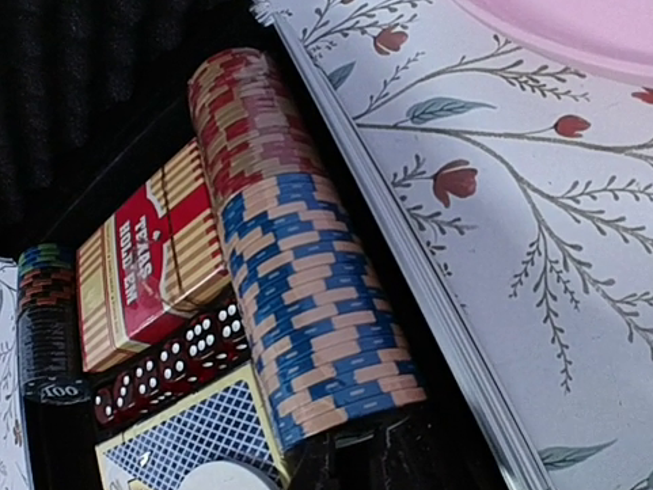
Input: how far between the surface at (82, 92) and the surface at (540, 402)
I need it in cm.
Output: 20.3
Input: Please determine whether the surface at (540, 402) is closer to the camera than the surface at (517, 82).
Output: yep
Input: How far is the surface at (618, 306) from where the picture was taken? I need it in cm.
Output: 10.5
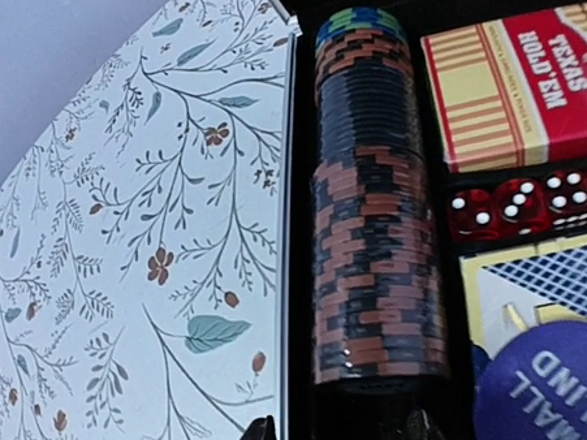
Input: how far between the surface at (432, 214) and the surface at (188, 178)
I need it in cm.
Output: 14.0
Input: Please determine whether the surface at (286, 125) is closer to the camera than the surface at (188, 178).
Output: yep
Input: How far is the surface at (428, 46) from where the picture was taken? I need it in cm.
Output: 16.2
